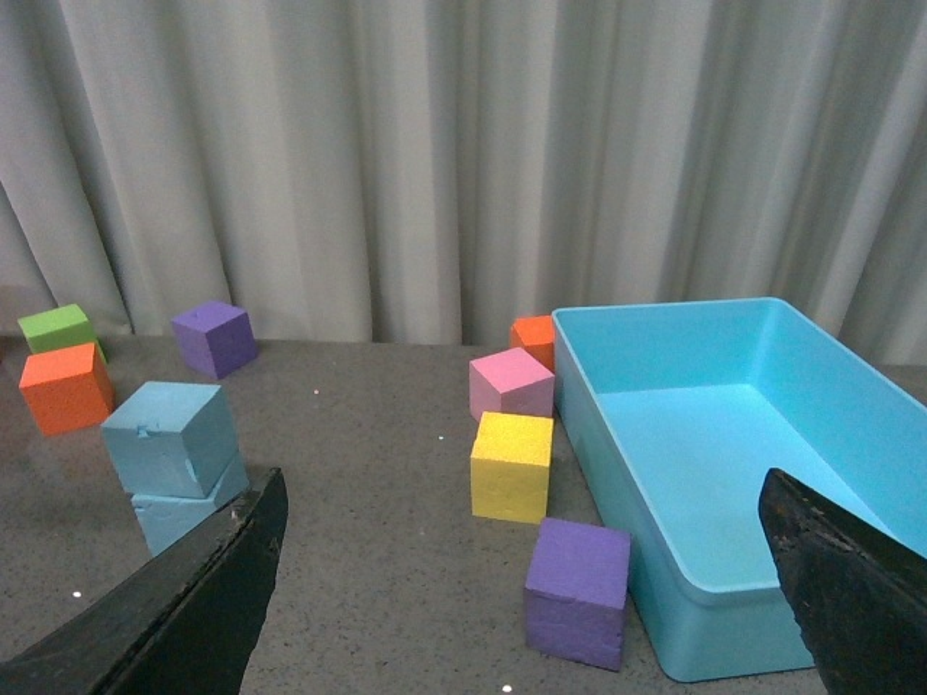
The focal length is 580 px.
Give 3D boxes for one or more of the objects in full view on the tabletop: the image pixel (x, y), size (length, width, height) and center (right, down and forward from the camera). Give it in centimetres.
- purple cube: [575, 587]; [5.9, 5.7, 6.1]; [7.1, 15.7, 35.9] cm

